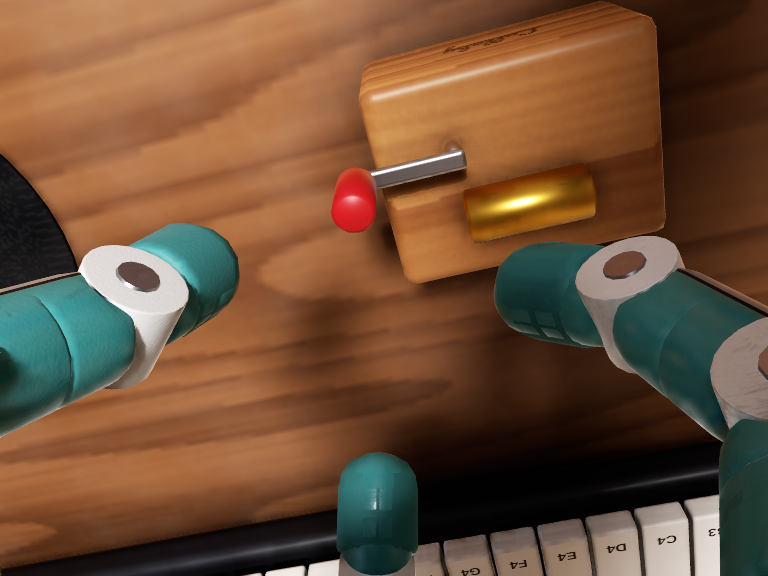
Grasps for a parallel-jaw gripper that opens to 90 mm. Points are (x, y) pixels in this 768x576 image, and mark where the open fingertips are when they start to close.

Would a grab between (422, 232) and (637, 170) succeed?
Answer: Yes

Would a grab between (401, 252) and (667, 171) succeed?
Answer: Yes

